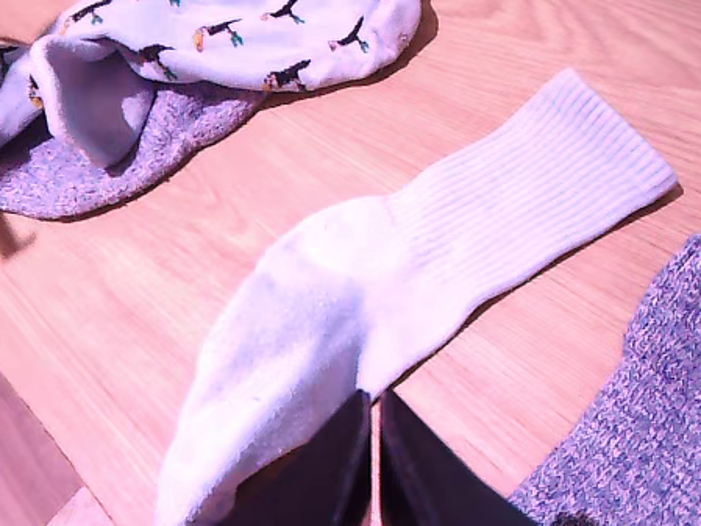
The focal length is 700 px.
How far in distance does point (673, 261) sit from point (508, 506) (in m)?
0.173

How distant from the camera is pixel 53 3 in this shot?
439 millimetres

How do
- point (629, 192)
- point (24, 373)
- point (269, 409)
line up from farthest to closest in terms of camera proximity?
point (24, 373), point (629, 192), point (269, 409)

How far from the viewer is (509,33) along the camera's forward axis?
1.092 feet

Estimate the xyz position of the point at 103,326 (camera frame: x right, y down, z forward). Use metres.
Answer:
(-0.105, 0.027, 0.303)

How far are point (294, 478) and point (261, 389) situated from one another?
0.448 ft

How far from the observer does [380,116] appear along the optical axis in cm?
32.6

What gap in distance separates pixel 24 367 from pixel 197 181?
4.32 inches

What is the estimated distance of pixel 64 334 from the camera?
306mm

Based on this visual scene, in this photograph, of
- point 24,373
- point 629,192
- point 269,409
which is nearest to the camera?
point 269,409

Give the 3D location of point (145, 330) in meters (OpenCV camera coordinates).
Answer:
(-0.085, 0.028, 0.297)

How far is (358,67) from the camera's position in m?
0.334

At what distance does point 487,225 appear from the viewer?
27.5 cm

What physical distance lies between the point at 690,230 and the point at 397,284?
109 millimetres

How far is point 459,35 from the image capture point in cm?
34.0

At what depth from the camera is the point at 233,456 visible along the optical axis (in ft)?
0.696

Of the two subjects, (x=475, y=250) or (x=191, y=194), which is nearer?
(x=475, y=250)

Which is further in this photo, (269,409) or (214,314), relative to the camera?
(214,314)

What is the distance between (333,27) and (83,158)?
0.449ft

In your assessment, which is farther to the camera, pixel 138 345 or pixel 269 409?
pixel 138 345

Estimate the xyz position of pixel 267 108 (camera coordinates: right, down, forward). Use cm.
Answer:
(-4.1, -7.6, 34.7)

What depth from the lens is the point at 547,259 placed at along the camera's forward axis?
0.263m

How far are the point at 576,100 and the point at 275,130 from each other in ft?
0.453
